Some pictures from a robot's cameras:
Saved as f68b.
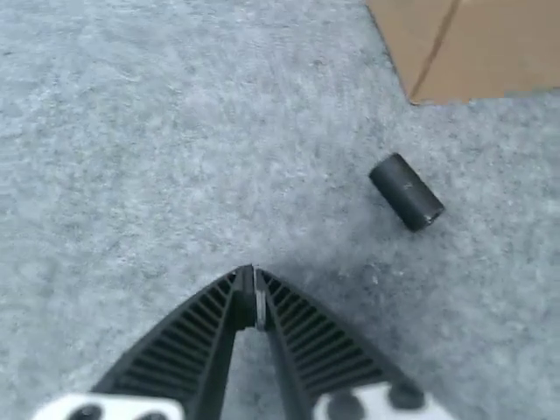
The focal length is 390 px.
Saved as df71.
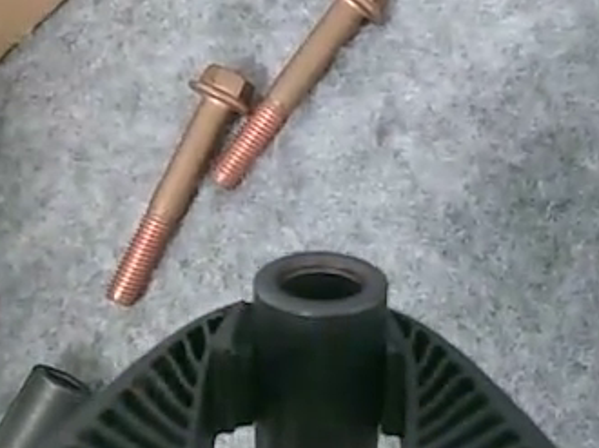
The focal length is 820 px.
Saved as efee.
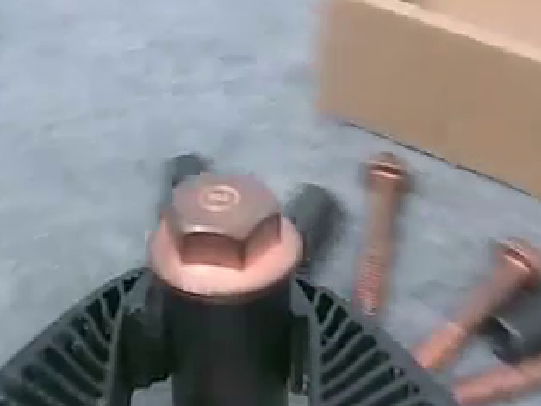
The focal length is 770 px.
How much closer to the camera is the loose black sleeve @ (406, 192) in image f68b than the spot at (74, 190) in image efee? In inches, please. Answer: 5.3
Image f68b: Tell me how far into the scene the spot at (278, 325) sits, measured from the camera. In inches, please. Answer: 3.9
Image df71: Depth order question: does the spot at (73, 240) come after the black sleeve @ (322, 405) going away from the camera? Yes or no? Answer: yes
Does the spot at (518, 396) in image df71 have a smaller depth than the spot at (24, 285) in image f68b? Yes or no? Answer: no
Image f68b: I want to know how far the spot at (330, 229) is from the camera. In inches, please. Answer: 7.2
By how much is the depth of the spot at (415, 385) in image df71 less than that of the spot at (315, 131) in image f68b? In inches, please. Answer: 3.9
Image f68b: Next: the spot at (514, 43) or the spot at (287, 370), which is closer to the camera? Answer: spot at (287, 370)
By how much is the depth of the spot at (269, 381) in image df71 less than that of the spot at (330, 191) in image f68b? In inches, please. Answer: 2.9
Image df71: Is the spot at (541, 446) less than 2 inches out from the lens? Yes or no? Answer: no
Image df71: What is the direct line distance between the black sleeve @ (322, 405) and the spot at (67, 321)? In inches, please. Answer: 6.1
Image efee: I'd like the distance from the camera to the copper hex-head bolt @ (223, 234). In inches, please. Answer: 4.1
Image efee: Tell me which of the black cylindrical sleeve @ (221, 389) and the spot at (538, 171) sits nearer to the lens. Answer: black cylindrical sleeve @ (221, 389)
